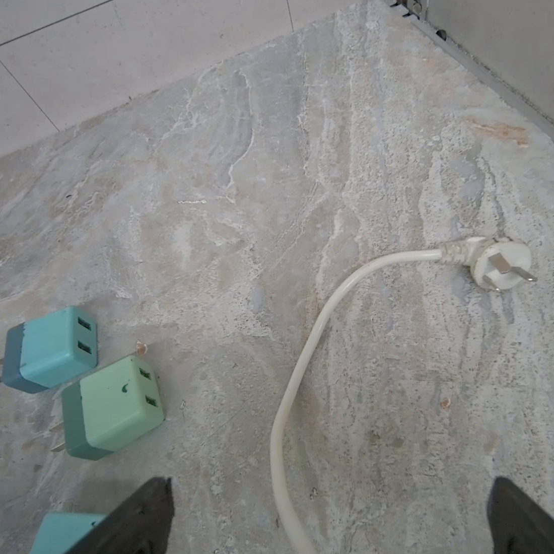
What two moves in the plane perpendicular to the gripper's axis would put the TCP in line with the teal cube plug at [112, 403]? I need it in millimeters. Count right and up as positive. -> (-116, -46)
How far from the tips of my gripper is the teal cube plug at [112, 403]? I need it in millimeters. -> 153
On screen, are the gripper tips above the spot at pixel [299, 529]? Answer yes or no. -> yes
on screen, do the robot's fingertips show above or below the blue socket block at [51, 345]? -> below
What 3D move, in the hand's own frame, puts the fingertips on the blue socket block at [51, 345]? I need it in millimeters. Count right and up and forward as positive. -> (-170, -32, 124)
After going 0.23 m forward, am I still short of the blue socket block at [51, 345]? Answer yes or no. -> no
